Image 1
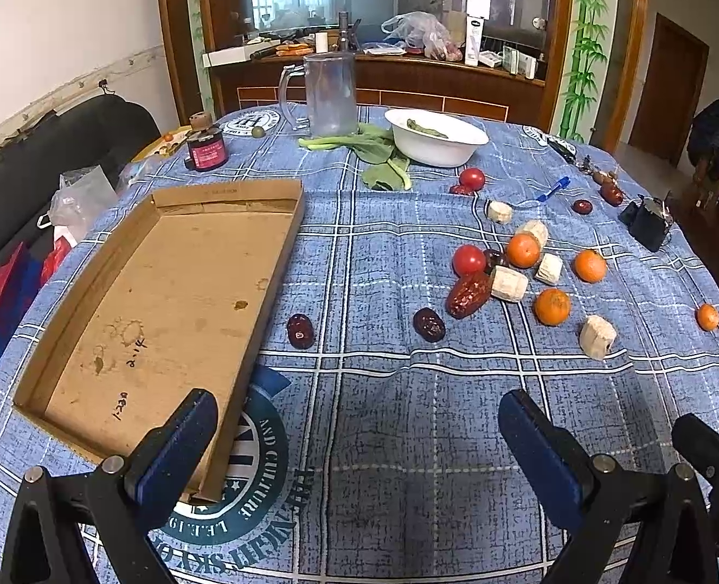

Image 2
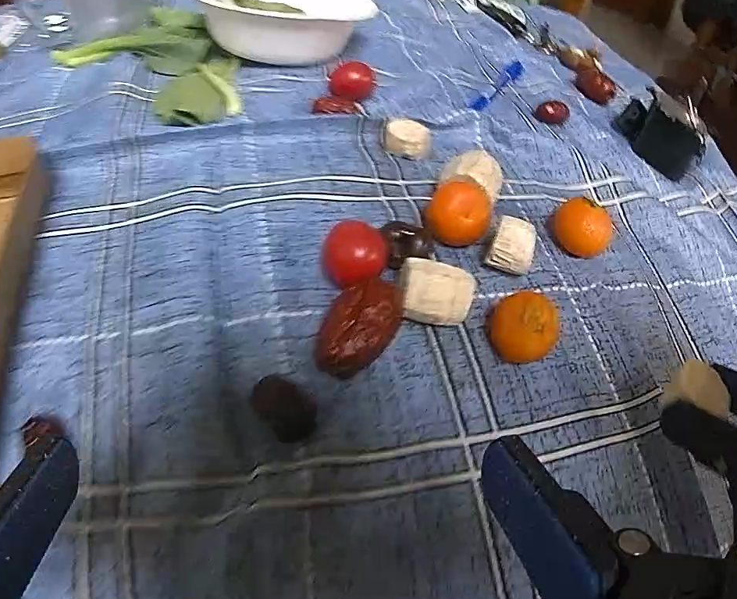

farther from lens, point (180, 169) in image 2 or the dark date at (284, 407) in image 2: Point (180, 169) in image 2
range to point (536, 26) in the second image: 50.7 centimetres
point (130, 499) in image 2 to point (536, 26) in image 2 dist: 62.5 centimetres
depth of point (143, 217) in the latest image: 23.0 centimetres
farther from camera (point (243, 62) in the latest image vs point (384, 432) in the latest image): Point (243, 62) in the latest image
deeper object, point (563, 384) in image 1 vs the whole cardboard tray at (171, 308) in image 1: The whole cardboard tray at (171, 308) in image 1
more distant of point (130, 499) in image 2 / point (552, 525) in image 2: Point (130, 499) in image 2
